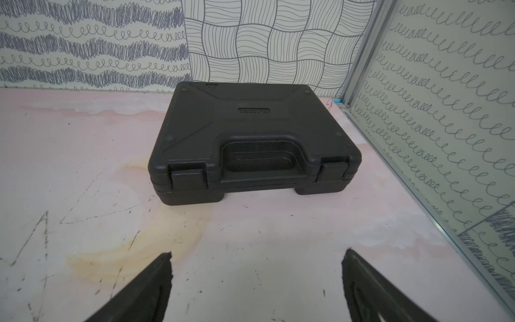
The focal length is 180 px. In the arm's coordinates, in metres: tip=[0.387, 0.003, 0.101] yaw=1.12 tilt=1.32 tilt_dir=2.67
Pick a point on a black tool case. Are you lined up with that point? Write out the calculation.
Black tool case: pixel (250, 125)
Spot straight below the gripper: (246, 306)
Offset right in the picture ≈ -0.006 m (measured in the arm's xy plane; from this camera angle, the point appears right of the landing spot)
Offset up in the picture ≈ 0.155 m
Picture right, in the arm's axes = (cos(yaw), sin(yaw)) = (cos(1.12), sin(1.12)) = (0.436, 0.900)
Picture up, in the arm's axes = (-sin(yaw), cos(yaw)) = (-0.900, 0.436)
Move = offset right * picture right + offset up * picture up = -0.006 * (0.436, 0.900) + 0.155 * (-0.900, 0.436) = (-0.142, 0.062) m
Target = tip + move = (0.387, 0.003) + (-0.142, 0.062) = (0.245, 0.065) m
Distance to move = sqrt((-0.142)^2 + 0.062^2) = 0.155 m
Lined up (within 0.02 m)? 0.155 >= 0.02, so no
